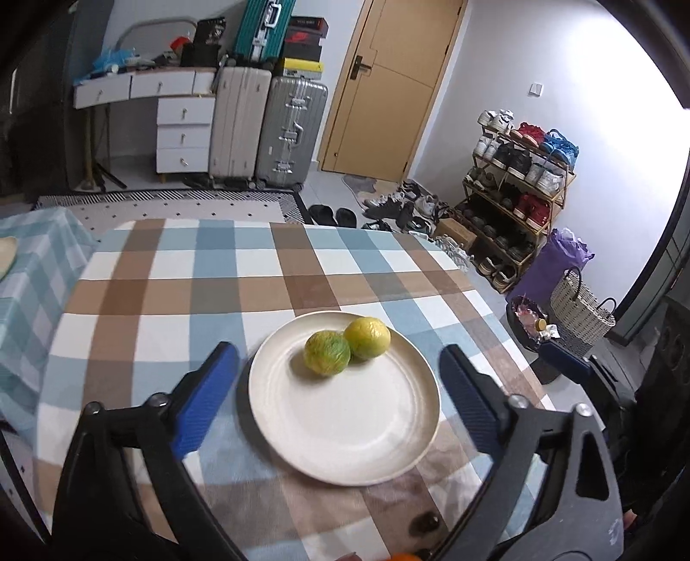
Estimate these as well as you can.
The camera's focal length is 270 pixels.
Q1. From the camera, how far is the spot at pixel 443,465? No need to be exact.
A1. Roughly 207 mm

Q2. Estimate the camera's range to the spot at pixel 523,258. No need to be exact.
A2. Roughly 1287 mm

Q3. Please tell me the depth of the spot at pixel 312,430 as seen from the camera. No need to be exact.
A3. Roughly 216 mm

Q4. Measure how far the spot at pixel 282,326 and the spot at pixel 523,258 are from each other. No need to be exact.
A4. Roughly 1537 mm

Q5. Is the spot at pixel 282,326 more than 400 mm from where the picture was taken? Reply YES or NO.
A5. NO

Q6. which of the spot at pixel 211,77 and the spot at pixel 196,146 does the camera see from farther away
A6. The spot at pixel 196,146

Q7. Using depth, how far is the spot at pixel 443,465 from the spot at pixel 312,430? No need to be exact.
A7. Roughly 147 mm

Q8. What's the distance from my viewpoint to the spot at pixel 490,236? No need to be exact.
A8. Roughly 1448 mm

